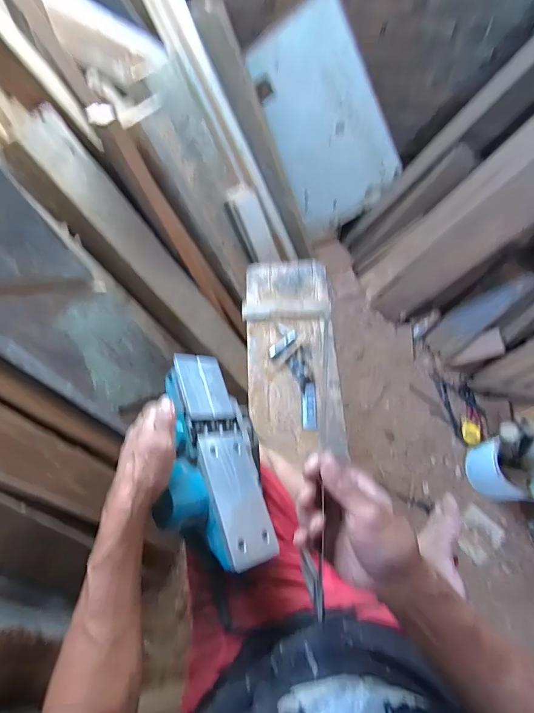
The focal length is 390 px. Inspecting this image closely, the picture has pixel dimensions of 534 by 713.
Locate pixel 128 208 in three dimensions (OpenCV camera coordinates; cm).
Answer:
(-32.8, -35.0, 91.2)

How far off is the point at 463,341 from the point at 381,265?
41.4 centimetres

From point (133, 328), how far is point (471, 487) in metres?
1.15

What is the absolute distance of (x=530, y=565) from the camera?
44.55 inches

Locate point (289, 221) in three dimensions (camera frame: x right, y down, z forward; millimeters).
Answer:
(77, -457, 1306)

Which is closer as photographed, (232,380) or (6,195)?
(6,195)

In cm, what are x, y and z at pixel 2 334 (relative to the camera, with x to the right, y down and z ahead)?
(-40.3, -3.3, 58.7)

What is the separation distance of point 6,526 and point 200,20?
4.092 feet

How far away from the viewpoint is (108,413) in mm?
796

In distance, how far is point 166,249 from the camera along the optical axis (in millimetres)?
1005

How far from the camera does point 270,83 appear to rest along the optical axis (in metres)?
1.15

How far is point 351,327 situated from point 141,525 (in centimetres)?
117.3

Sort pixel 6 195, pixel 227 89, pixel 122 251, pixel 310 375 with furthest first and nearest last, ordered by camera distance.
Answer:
1. pixel 227 89
2. pixel 122 251
3. pixel 310 375
4. pixel 6 195

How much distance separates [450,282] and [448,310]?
113mm

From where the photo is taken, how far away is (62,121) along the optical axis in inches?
30.61

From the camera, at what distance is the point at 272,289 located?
892 mm

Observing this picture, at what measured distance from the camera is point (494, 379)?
4.432ft

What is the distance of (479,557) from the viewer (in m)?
1.15

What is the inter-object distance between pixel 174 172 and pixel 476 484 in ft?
4.23

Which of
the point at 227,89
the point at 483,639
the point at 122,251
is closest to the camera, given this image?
the point at 483,639

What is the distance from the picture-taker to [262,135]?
1.18 meters

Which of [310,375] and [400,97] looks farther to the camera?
[400,97]
